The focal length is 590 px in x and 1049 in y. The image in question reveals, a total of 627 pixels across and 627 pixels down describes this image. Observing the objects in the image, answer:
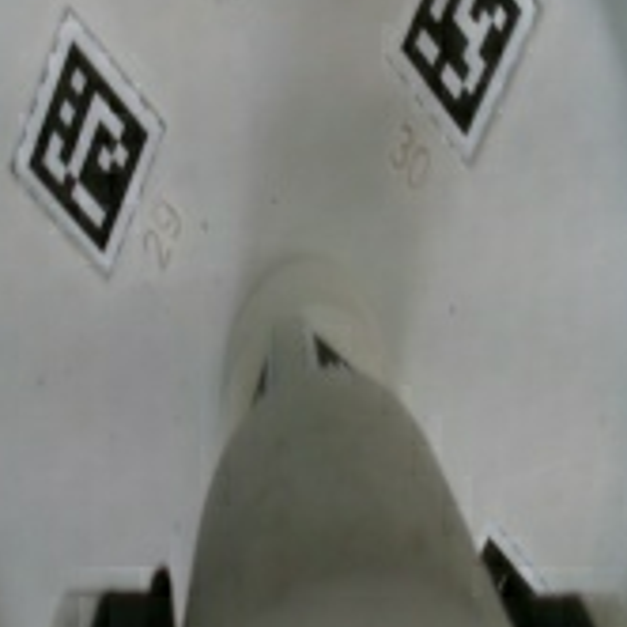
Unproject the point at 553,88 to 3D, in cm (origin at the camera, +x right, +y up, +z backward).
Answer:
(5.6, 3.0, -14.3)

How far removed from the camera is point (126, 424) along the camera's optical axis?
14.7cm

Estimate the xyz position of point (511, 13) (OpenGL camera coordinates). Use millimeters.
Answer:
(46, 39, -140)

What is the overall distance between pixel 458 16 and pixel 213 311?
70 mm

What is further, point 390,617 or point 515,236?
point 515,236

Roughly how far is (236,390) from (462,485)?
6.1 centimetres

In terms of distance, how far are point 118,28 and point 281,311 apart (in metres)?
0.051

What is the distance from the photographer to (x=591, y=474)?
159 millimetres

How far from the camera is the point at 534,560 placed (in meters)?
0.162

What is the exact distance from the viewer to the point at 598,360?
15.4 centimetres

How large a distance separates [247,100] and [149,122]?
0.075 feet

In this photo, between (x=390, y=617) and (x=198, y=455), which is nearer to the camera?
(x=390, y=617)

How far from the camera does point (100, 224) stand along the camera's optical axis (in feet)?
0.459

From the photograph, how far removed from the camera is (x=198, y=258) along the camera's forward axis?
14.3 cm

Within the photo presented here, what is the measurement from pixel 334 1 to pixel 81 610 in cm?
9.1

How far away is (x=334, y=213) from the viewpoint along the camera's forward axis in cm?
14.4

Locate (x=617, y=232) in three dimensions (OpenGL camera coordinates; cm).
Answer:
(7.4, 1.1, -14.9)

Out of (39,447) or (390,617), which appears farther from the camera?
(39,447)

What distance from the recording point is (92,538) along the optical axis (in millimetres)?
151

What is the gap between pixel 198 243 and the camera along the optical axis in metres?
0.142
